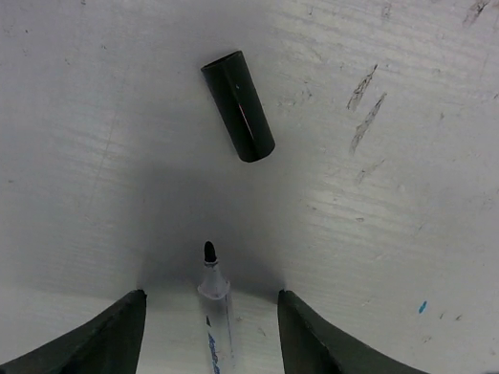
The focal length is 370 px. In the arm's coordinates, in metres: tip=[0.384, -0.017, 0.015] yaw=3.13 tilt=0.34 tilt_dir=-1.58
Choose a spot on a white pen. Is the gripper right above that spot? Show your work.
White pen: pixel (215, 287)
Spot straight below the gripper: (216, 290)
Offset right in the image ≈ 0.000 m
Offset up in the image ≈ 0.001 m
Image right, in the arm's axes = (cos(yaw), sin(yaw)) = (cos(3.13), sin(3.13)) = (-1.000, 0.012)
Image up, in the arm's axes = (-sin(yaw), cos(yaw)) = (-0.012, -1.000)
Move = offset right · image right + offset up · image up = 0.000 · (-1.000, 0.012) + 0.001 · (-0.012, -1.000) = (0.000, -0.001) m
Target = tip + move = (0.384, -0.017) + (0.000, -0.001) = (0.384, -0.018) m
Distance to move = √(0.000² + (-0.001)²) = 0.001 m
Lined up (within 0.02 m)? 0.001 < 0.02, so yes
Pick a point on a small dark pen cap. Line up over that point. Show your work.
Small dark pen cap: pixel (227, 76)
Spot straight below the gripper: (216, 290)
Offset right in the image ≈ 0.005 m
Offset up in the image ≈ 0.081 m
Image right, in the arm's axes = (cos(yaw), sin(yaw)) = (cos(3.13), sin(3.13)) = (-1.000, 0.012)
Image up, in the arm's axes = (-sin(yaw), cos(yaw)) = (-0.012, -1.000)
Move = offset right · image right + offset up · image up = 0.005 · (-1.000, 0.012) + 0.081 · (-0.012, -1.000) = (-0.006, -0.081) m
Target = tip + move = (0.384, -0.017) + (-0.006, -0.081) = (0.378, -0.098) m
Distance to move = √((-0.006)² + (-0.081)²) = 0.081 m
Already lined up (within 0.02 m)? 0.081 ≥ 0.02, so no
